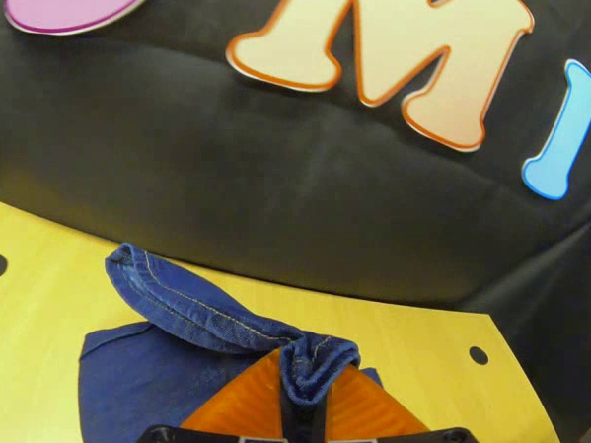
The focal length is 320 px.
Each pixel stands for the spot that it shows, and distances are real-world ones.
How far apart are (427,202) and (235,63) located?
1.021 ft

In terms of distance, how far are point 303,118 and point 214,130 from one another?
0.328 ft

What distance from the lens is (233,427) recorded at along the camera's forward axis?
0.242ft

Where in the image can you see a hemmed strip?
[184,305]

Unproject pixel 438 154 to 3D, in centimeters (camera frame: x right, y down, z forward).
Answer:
(17.5, -9.4, 35.2)

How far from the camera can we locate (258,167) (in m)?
0.369

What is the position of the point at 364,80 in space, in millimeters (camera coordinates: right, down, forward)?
(70, -166, 291)

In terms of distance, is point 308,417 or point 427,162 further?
point 427,162

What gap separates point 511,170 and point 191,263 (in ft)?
1.662

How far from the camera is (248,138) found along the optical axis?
1.123ft

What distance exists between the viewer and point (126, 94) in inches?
11.42

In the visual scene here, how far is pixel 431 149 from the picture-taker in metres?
0.348

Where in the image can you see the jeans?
(134, 384)

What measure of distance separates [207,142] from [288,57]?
14.1cm

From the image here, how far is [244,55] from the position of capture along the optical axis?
26.8 centimetres

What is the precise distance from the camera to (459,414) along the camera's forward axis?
1.204ft

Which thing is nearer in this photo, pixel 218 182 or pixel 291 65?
pixel 291 65

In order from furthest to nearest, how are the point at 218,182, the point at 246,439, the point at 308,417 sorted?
the point at 218,182, the point at 308,417, the point at 246,439

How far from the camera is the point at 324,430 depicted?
0.239ft
